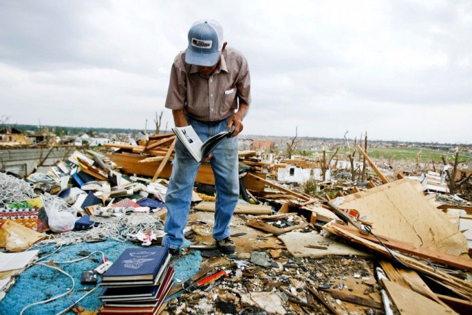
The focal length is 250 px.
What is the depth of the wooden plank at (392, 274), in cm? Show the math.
Edge pixels: (378, 261), (410, 288)
Actual span ≈ 38.7 cm
Span in the image = sqrt((410 - 378)^2 + (288 - 261)^2) = 42 px
Depth = focal length * actual span / span in the image = 250 * 38.7 / 42 = 230.4 cm
